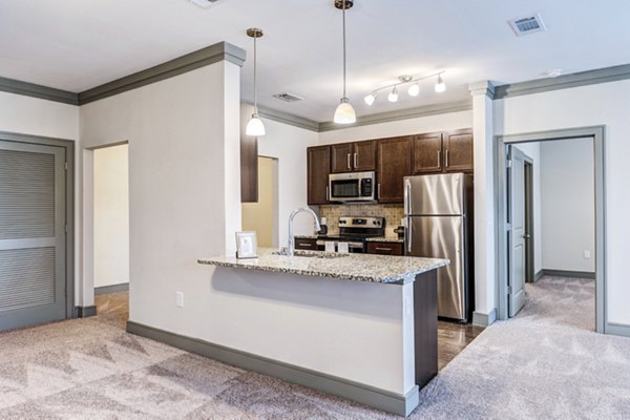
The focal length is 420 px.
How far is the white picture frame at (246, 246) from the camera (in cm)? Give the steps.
Edges: (246, 231), (246, 258)
Actual size: about 20.5 cm
Size in the image = 258 - 231 = 27 px
Distance = focal length * actual size / size in the image = 420 * 20.5 / 27 = 318.9 cm
